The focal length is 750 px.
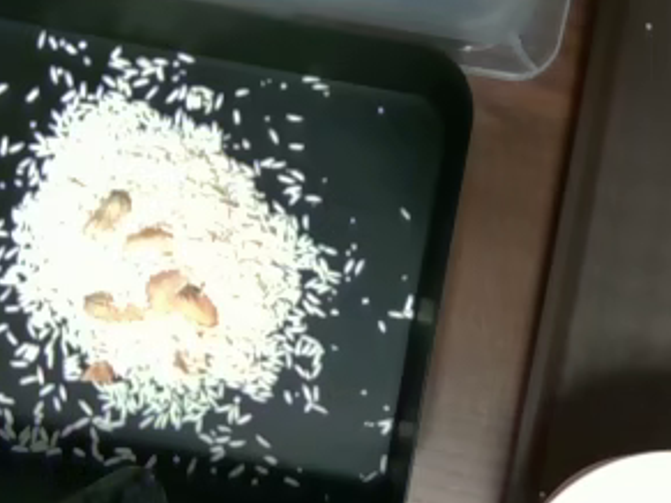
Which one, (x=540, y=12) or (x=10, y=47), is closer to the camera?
(x=540, y=12)

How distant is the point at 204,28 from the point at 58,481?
185 millimetres

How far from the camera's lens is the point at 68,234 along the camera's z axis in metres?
0.326

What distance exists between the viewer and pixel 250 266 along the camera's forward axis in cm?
31.5

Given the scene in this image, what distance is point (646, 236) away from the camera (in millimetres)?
294

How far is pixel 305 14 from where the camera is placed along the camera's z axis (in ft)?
0.975

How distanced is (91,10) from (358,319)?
0.161m

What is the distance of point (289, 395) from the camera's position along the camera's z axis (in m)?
0.309

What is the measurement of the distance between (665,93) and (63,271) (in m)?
0.257

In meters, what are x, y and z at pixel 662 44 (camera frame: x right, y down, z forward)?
(0.138, -0.088, 0.297)

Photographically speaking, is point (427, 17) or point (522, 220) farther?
point (522, 220)

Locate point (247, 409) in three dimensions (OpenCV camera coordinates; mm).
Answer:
(-33, 63, 311)

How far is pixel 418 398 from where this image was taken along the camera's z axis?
0.297m

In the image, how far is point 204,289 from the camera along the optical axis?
31.7 centimetres

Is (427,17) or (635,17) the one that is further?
(635,17)

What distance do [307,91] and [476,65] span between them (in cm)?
7.0

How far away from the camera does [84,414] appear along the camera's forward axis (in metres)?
0.320

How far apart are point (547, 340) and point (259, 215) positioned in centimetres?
12.8

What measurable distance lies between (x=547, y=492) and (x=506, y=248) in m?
0.100

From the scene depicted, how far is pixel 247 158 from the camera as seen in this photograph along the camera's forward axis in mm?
318

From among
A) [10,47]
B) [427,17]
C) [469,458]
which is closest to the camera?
[427,17]

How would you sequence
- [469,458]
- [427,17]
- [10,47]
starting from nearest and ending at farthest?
[427,17]
[469,458]
[10,47]

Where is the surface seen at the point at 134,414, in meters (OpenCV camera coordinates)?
(-0.076, 0.064, 0.317)
